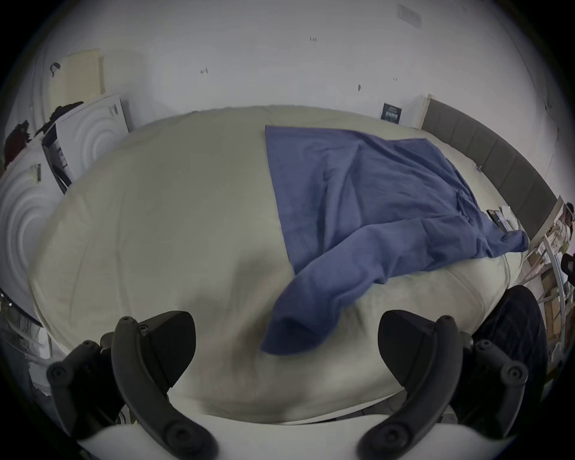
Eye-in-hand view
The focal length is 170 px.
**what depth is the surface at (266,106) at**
74.2 centimetres

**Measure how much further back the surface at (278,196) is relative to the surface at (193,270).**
8.6 centimetres

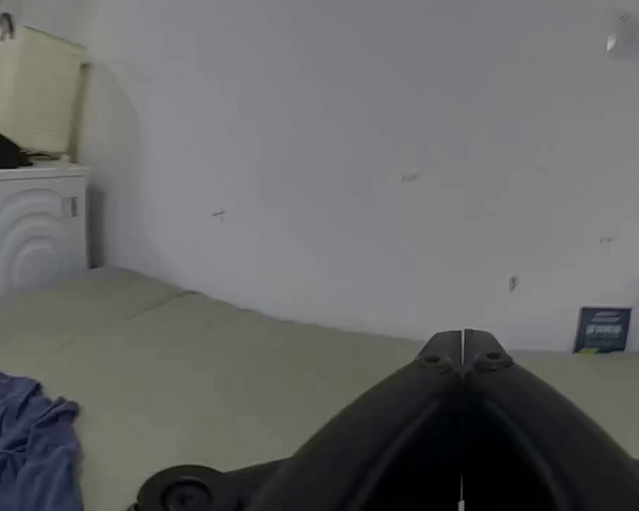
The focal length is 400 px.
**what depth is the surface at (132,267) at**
164.5 centimetres

